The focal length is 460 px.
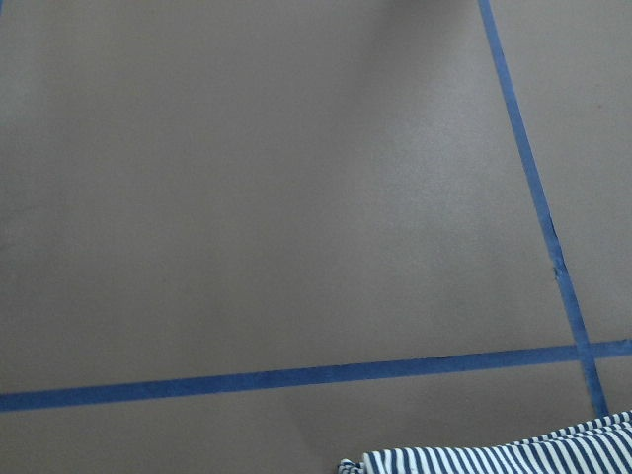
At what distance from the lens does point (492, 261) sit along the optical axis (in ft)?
1.024

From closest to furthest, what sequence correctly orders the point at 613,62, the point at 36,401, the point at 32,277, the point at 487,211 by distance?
the point at 36,401, the point at 32,277, the point at 487,211, the point at 613,62

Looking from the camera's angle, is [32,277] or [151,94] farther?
[151,94]

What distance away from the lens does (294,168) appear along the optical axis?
1.071 ft

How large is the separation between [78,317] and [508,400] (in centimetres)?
26.7

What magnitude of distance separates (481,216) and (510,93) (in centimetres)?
11.4

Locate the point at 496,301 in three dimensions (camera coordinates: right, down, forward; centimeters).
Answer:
(11.8, 4.1, 30.2)

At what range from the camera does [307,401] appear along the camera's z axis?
27.2cm

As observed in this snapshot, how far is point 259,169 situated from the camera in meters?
0.324

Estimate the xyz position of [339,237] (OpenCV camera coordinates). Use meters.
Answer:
(0.015, -0.002, 0.310)

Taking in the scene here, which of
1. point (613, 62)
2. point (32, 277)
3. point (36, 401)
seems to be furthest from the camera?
point (613, 62)

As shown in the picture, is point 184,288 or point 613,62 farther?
point 613,62

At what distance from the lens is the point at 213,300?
289 mm

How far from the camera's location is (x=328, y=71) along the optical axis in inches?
14.10

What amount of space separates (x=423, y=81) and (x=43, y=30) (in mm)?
297

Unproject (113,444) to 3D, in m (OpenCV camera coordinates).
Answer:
(-0.114, 0.115, 0.257)

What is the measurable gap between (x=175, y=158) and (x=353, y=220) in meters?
0.132

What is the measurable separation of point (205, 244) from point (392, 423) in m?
0.161

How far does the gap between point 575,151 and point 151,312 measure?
0.325 meters

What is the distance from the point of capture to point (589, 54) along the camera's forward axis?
15.11 inches

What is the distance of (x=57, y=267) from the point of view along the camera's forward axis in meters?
0.289

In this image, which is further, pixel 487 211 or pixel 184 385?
pixel 487 211

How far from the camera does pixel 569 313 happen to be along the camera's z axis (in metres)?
0.303
